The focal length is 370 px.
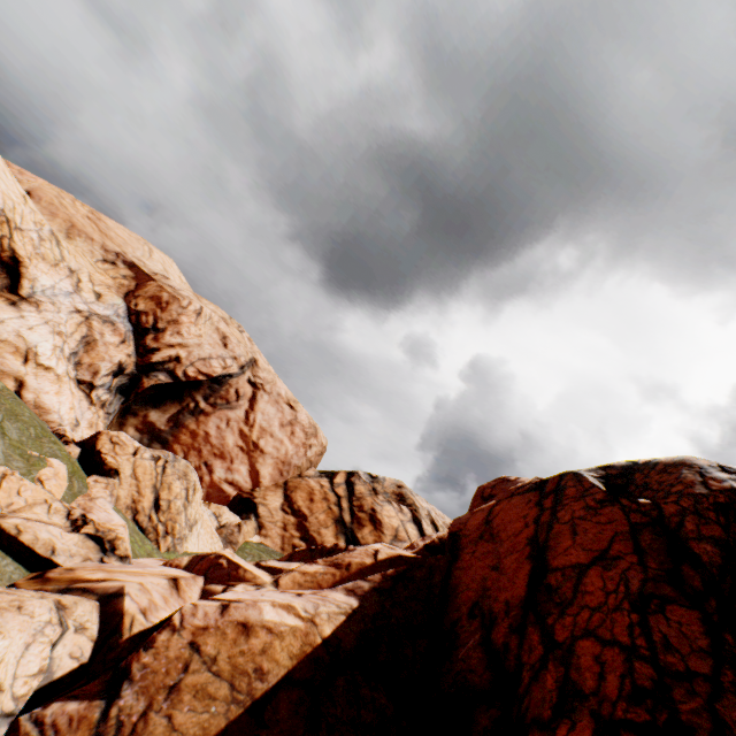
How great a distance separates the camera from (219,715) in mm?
8984

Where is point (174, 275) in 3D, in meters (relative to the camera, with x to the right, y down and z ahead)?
(-23.96, -11.45, 45.50)

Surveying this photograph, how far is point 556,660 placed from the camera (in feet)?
32.1

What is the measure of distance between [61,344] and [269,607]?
26.7 m

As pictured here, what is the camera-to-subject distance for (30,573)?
13.9m

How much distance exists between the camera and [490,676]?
11.0 metres

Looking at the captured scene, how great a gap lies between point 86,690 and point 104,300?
102ft

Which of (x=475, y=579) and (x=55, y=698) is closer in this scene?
(x=55, y=698)

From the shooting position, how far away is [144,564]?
58.2 ft

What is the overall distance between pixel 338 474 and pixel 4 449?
3158 cm

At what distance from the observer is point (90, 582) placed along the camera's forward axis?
42.7 feet

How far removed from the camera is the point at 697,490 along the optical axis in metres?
12.1

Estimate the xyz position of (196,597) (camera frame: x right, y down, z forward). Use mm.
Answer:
(-7230, 9649, 15477)

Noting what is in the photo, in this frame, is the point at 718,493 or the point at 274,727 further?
the point at 718,493

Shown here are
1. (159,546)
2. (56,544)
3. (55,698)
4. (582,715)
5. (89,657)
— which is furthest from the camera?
(159,546)

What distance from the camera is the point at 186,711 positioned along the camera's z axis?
28.8 feet

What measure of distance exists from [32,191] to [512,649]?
5194 centimetres

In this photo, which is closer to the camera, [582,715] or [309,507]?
[582,715]

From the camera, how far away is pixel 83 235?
36.2 m

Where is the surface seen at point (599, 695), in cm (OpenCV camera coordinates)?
(529, 747, 840)

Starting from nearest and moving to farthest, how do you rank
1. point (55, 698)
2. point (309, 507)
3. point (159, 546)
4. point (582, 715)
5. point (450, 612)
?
point (582, 715), point (55, 698), point (450, 612), point (159, 546), point (309, 507)

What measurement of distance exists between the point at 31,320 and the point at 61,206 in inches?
750

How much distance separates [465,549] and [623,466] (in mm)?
7739
